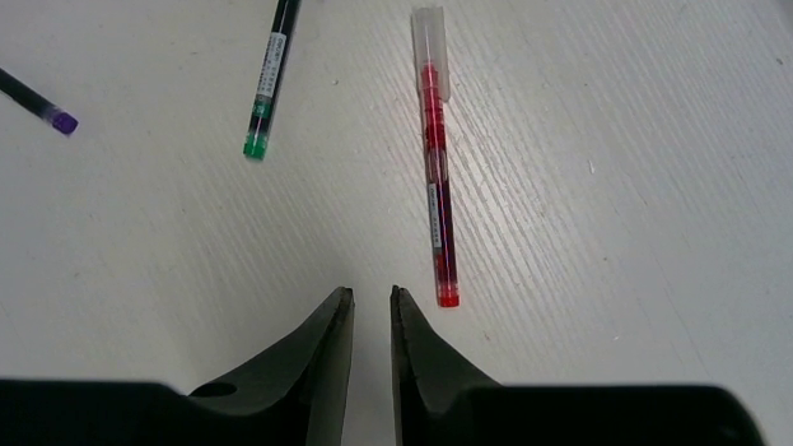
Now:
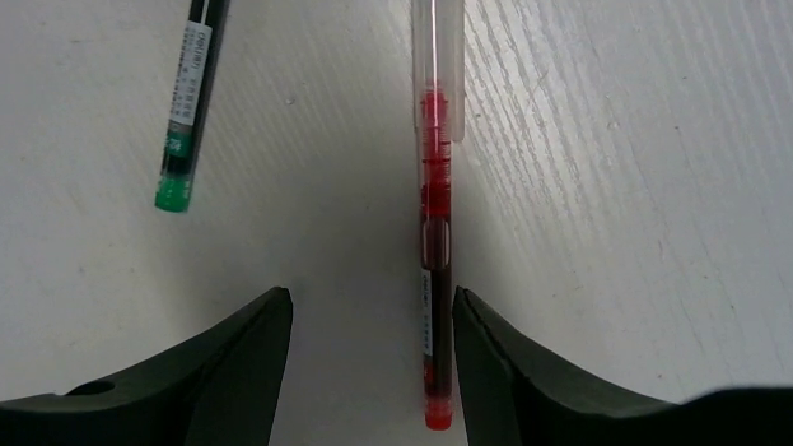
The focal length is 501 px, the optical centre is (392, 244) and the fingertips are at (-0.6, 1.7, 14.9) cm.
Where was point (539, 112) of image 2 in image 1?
[497, 80]
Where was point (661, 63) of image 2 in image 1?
[570, 46]
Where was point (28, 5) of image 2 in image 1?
[164, 33]
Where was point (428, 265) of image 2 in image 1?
[433, 180]
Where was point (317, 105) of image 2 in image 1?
[353, 84]
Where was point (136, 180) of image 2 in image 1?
[227, 142]
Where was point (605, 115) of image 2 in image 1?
[539, 79]
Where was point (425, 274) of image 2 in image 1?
[432, 187]
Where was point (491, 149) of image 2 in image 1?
[469, 105]
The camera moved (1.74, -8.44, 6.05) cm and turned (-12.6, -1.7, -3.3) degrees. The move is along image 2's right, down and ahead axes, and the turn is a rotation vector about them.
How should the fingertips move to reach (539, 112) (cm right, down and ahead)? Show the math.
Same point in image 1: (497, 80)
Lens distortion: small
Corrected for the turn = (497, 80) rotated by (12.6, 1.7, 3.3) degrees = (538, -48)
Parallax in y = -48 - 112 = -160 px
Pixels from centre = -48 - 244 = -292 px
Depth = (focal length · move down - pixels from centre · move ahead) / parallax = (501 · (-8.44) - (-292) · 6.05) / (-160) = (-4228.44 - (-1766.6)) / (-160) = -2461.84 / (-160) = 15.4 cm
Right of the camera = (x - centre x) · depth / focal length = (539 - 392) · 15.4 / 501 = 4.5 cm
Down from the camera = (y - centre y) · depth / focal length = (112 - 244) · 15.4 / 501 = -4.1 cm
Offset = (right, down, depth) - fingertips = (4.5, -4.1, 15.4) - (-0.6, 1.7, 14.9) = (5.1, -5.8, 0.5) cm
Between the fingers? no
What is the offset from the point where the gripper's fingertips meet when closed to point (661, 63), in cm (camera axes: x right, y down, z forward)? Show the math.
Same point in image 1: (570, 46)
Lens distortion: small
Corrected for the turn = (570, 46) rotated by (12.6, 1.7, 3.3) degrees = (626, -86)
Parallax in y = -86 - 63 = -149 px
Pixels from centre = -86 - 244 = -330 px
Depth = (focal length · move down - pixels from centre · move ahead) / parallax = (501 · (-8.44) - (-330) · 6.05) / (-149) = (-4228.44 - (-1996.5)) / (-149) = -2231.94 / (-149) = 15.0 cm
Right of the camera ≈ 8.2 cm
Down from the camera ≈ -5.5 cm
Offset = (right, down, depth) - fingertips = (8.2, -5.5, 15.0) - (-0.6, 1.7, 14.9) = (8.8, -7.2, 0.1) cm
Between the fingers? no
